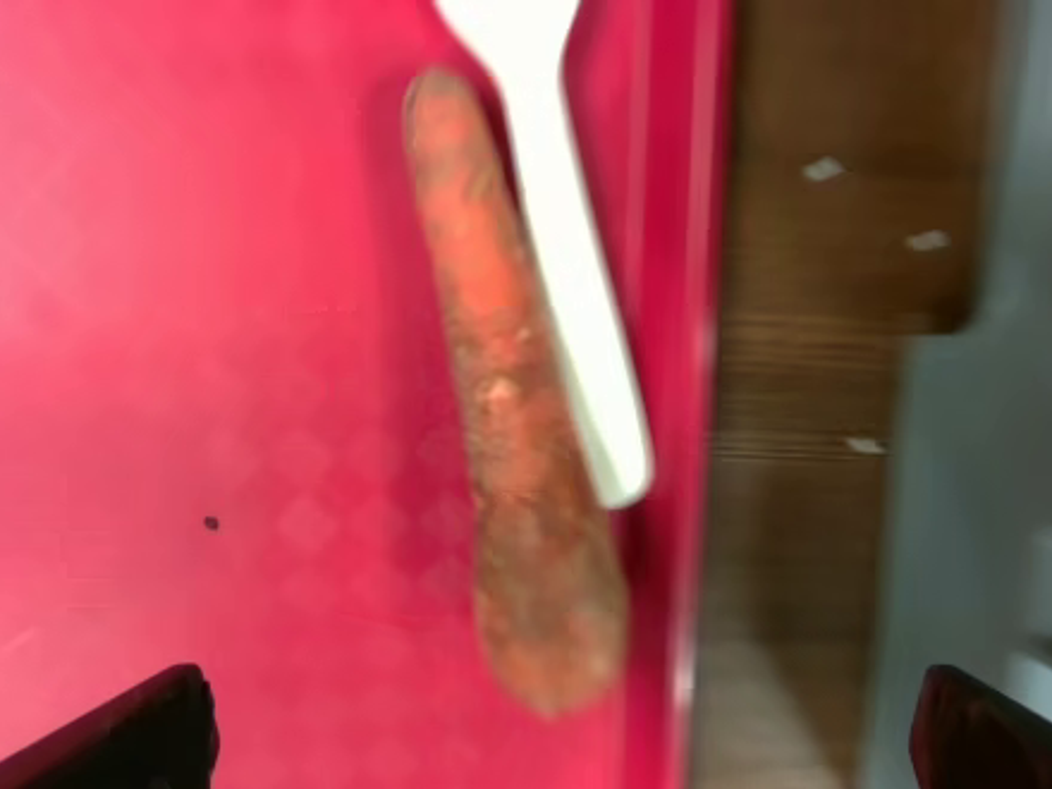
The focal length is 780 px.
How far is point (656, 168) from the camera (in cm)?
18.1
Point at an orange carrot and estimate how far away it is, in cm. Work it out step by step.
Pixel: (551, 589)
Endpoints: (409, 89), (579, 707)
Size in the image = sqrt((579 - 409)^2 + (707 - 89)^2) = 641 px
Actual size ≈ 14.0 cm
Distance = focal length * actual size / size in the image = 780 * 14.0 / 641 = 17.0 cm
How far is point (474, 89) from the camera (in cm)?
17.1
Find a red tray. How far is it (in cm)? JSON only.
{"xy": [125, 357], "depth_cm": 17.5}
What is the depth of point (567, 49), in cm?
17.2
